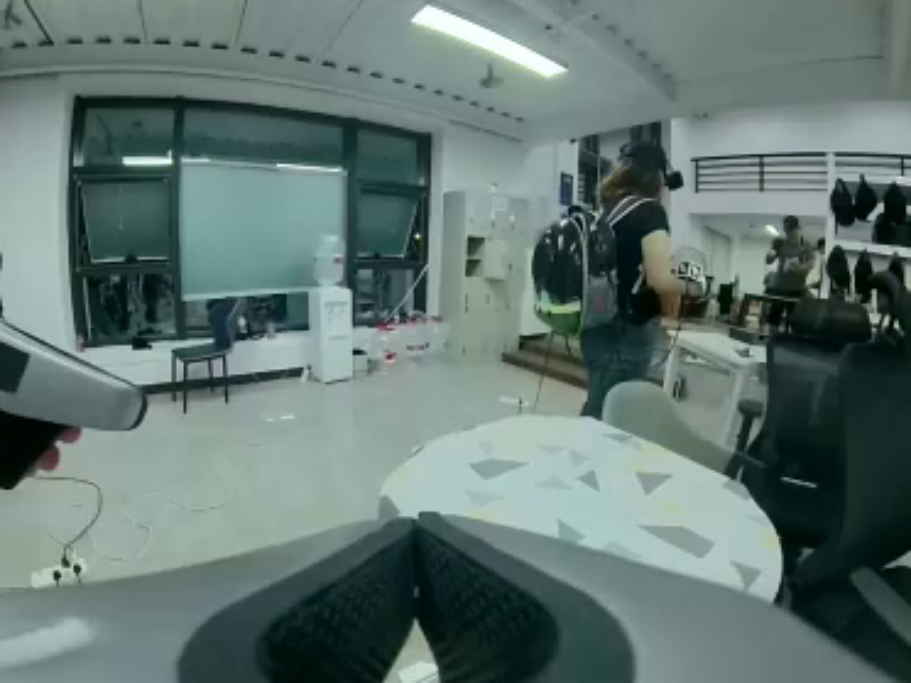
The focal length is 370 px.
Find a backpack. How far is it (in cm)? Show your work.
Pixel: (576, 253)
Opposite edges: (537, 248), (615, 269)
Apparent size = sqrt((615 - 537)**2 + (269 - 248)**2) = 81 px
Real size ~ 28.2 cm
Depth = focal length * real size / apparent size = 370 * 28.2 / 81 = 128.8 cm
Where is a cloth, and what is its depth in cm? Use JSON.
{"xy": [620, 353], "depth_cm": 121.1}
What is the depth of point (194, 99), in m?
2.759
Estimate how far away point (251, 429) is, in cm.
233.6
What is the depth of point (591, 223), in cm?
118.8
